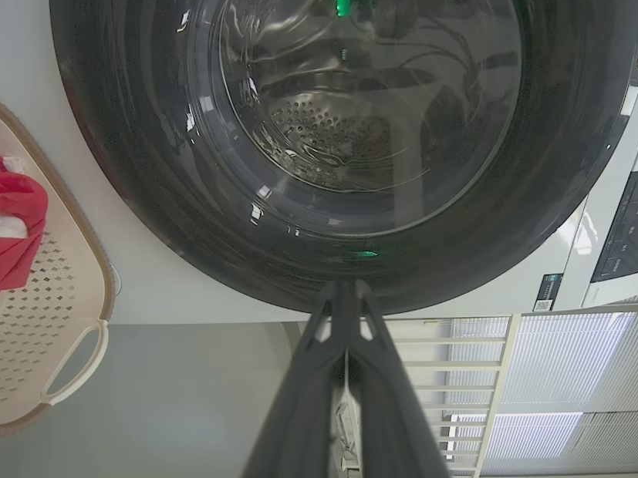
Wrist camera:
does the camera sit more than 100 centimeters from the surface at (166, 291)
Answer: no
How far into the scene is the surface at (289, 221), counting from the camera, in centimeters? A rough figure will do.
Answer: 42 centimeters
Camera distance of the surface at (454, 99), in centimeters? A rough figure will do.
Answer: 35 centimeters
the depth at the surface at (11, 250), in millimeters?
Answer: 331 millimeters
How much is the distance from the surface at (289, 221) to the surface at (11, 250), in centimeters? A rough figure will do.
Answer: 25 centimeters
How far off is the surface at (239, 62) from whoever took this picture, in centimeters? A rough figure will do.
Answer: 37 centimeters
